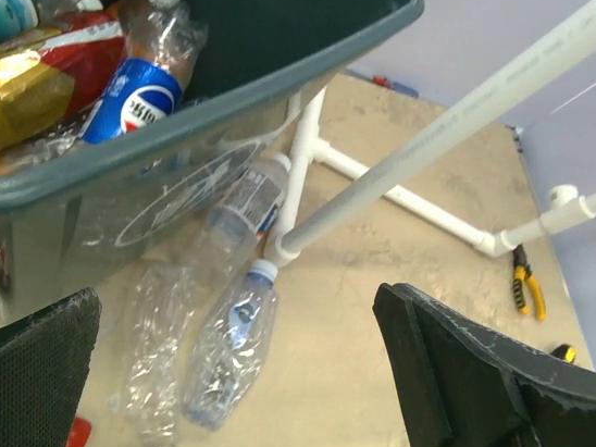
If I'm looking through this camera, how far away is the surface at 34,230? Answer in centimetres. That's 18.8 cm.
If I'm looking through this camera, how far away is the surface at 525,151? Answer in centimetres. That's 105.1 cm.
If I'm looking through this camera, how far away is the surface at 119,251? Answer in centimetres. That's 36.0 cm.
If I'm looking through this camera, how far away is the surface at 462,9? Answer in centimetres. That's 74.8 cm.
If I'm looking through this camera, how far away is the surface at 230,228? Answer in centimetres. That's 50.8 cm.
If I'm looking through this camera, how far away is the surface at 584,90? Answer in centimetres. That's 94.6 cm.
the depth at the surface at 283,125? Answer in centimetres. It's 36.3 cm away.
